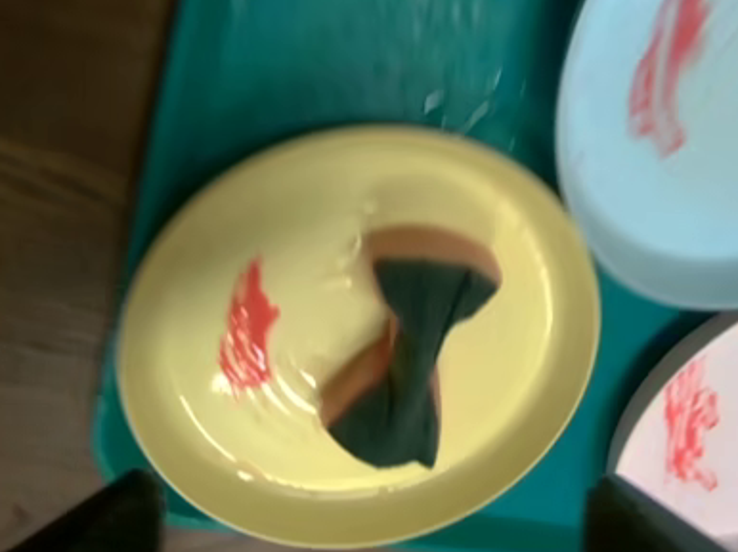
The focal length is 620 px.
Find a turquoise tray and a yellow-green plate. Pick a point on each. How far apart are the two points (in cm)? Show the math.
Turquoise tray: at (369, 29), depth ≈ 21.0 cm
Yellow-green plate: at (234, 442), depth ≈ 26.4 cm
Offset in the image plane ≈ 16.4 cm
Depth offset = 26.4 - 21.0 = 5.4 cm
Straight-line distance = √(offset in the image plane² + depth offset²) = √(16.4² + 5.4²) = 17.3 cm
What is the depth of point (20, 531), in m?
0.269
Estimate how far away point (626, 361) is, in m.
0.291
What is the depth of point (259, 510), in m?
0.268
